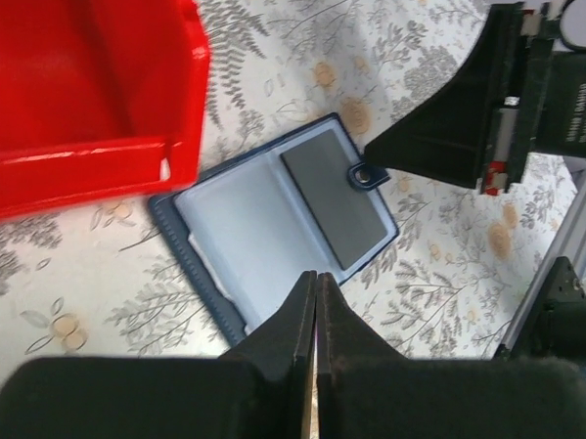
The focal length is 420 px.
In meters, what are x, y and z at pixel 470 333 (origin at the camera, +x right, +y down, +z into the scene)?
(0.152, 0.098, 0.347)

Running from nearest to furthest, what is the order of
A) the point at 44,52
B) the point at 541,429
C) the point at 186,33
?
the point at 541,429, the point at 186,33, the point at 44,52

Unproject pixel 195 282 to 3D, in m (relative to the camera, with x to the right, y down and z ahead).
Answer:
(-0.050, 0.033, 0.222)

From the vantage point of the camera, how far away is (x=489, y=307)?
0.37 metres

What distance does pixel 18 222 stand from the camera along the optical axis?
7.43 inches

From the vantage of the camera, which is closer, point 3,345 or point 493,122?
point 3,345

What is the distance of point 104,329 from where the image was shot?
197 millimetres

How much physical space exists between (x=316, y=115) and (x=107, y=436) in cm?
28.7

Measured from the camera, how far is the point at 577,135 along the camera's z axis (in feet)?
0.68

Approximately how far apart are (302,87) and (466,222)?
197mm

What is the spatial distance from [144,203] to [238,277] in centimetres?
6.1

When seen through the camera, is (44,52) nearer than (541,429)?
No

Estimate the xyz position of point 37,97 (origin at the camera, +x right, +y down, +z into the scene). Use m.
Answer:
(-0.117, -0.056, 0.202)

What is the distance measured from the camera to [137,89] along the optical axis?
204mm

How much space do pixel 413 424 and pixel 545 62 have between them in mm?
221

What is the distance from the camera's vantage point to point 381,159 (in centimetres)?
28.1

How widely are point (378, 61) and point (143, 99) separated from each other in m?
0.23

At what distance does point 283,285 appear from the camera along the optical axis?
0.24 m

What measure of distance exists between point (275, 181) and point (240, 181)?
0.03 metres

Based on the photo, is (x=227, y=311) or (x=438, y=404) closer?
(x=438, y=404)

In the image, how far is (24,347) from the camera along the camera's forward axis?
0.589 feet

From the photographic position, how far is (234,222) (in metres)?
0.23

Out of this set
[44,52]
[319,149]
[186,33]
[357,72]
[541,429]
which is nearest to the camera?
[541,429]
